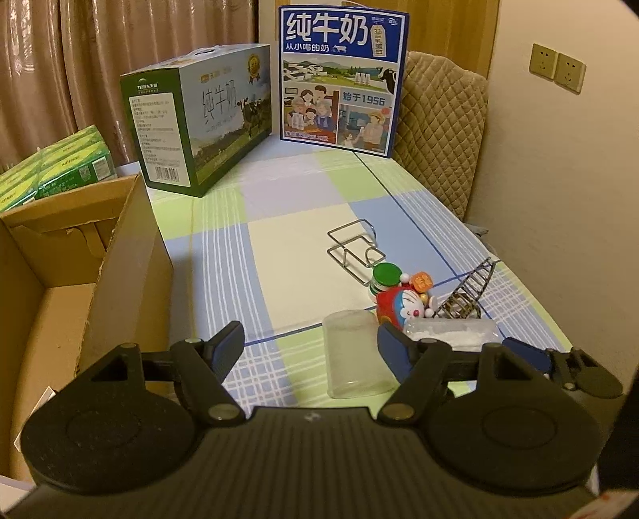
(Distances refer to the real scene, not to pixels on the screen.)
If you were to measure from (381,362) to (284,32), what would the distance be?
53.1 centimetres

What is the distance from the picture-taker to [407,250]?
1.173 ft

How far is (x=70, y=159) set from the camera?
34.3cm

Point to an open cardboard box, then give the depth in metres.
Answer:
(80, 280), 0.285 metres

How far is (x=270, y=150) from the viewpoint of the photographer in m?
0.545

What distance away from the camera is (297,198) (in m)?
0.430

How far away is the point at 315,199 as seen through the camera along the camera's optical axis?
42.9 cm

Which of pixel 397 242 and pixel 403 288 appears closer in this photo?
pixel 403 288

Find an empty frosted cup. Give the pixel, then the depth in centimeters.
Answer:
(356, 355), 25.4 centimeters

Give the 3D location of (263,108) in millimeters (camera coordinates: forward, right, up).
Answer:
(534, -96, 287)

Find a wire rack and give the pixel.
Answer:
[354, 248]

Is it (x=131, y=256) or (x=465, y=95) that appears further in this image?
(x=465, y=95)

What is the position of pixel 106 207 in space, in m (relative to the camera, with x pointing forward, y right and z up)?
(0.234, -0.196, 0.045)

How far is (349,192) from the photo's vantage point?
446 millimetres

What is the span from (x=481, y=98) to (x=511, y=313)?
638mm

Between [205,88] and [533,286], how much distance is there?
96.3 centimetres

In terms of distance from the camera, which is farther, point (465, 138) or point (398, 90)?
point (465, 138)

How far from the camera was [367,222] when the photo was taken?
39.4 cm

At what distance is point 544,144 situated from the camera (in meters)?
0.581

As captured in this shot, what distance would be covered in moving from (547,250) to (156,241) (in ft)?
2.993
